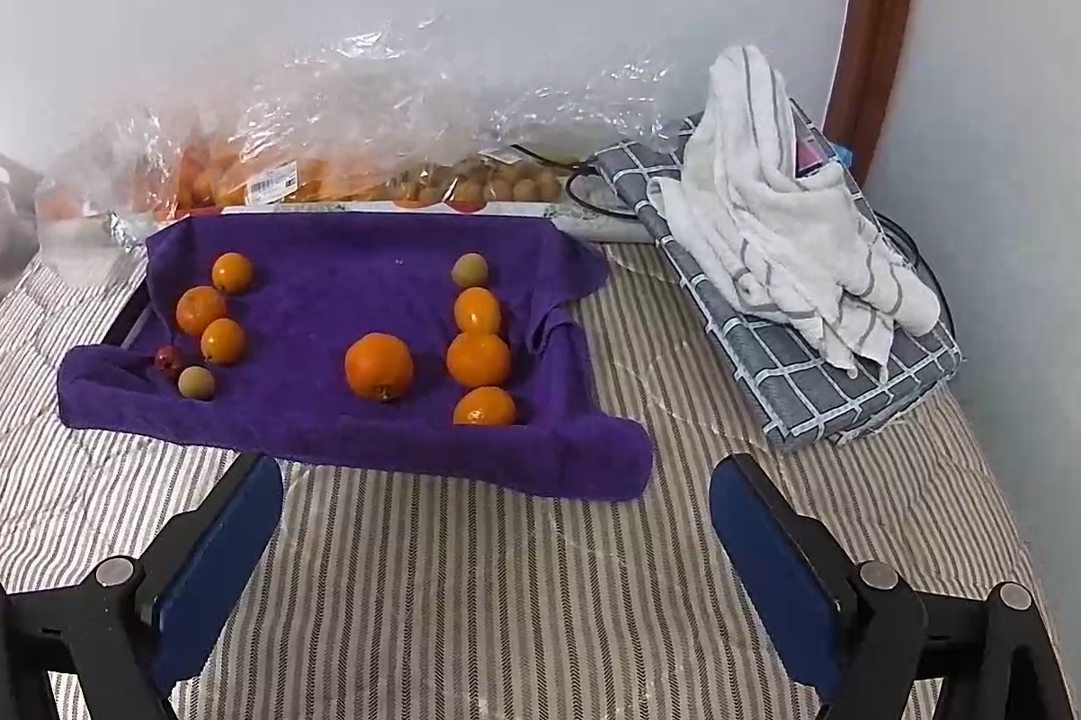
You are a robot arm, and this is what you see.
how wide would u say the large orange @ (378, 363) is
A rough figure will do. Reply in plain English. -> The width across the large orange @ (378, 363) works out to 4 cm.
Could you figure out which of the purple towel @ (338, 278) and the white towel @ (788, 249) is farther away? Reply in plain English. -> Depth comparison of the purple towel @ (338, 278) and the white towel @ (788, 249): the farther is the purple towel.
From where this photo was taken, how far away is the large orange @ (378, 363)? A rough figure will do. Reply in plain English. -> Relative to the camera, the large orange @ (378, 363) sits at a depth of 32 cm.
